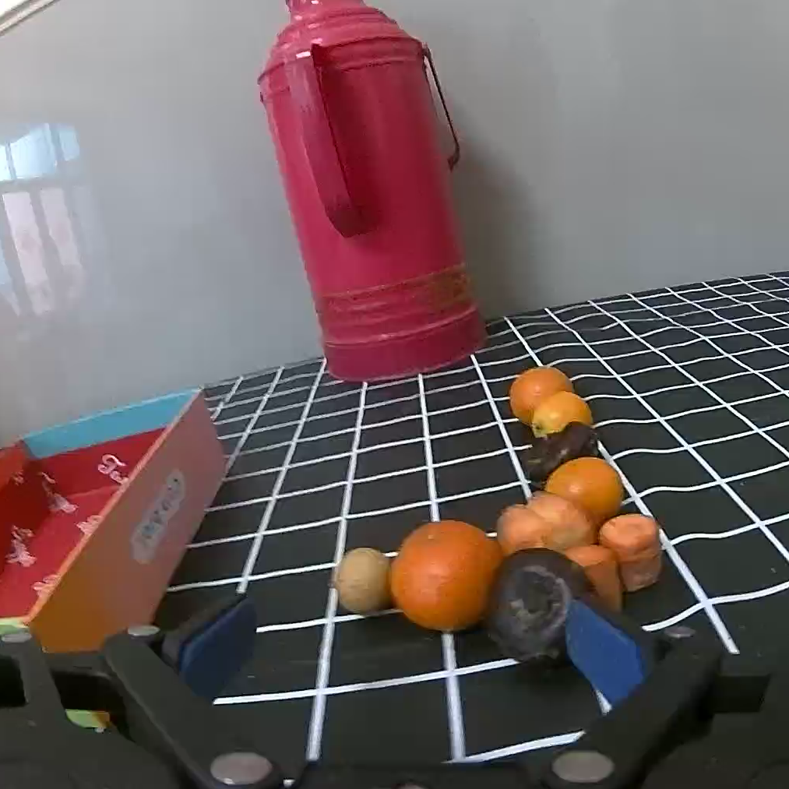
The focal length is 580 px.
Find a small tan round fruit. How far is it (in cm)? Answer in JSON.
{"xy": [362, 579], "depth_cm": 21.3}
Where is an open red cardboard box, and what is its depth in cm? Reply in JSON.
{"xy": [39, 544], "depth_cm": 33.3}
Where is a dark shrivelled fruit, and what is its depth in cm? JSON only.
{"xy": [533, 610], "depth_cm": 17.6}
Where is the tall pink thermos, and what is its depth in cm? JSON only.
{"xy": [366, 185], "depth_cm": 40.5}
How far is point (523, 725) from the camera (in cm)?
16.2
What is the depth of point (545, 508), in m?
0.210
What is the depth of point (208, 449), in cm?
35.6
